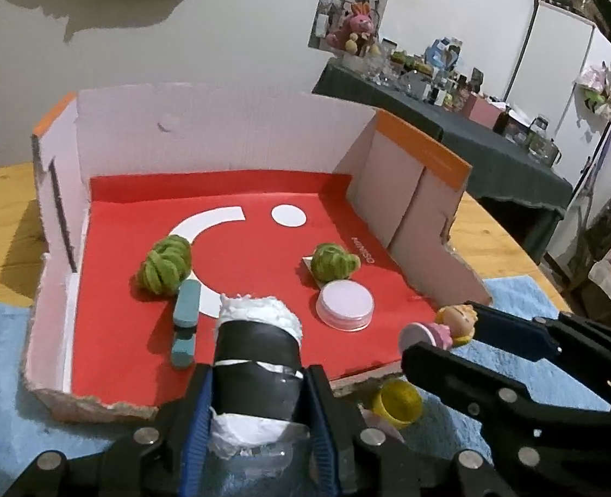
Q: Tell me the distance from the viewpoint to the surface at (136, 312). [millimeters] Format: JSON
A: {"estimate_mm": 185}
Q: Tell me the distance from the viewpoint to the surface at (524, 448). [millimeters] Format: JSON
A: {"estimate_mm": 69}
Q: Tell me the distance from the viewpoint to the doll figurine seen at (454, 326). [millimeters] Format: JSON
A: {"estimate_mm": 142}
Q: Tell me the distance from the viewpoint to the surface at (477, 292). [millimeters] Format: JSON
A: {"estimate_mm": 222}
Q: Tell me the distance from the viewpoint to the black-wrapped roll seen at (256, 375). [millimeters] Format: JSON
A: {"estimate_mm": 102}
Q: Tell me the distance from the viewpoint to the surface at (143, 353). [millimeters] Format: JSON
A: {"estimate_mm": 164}
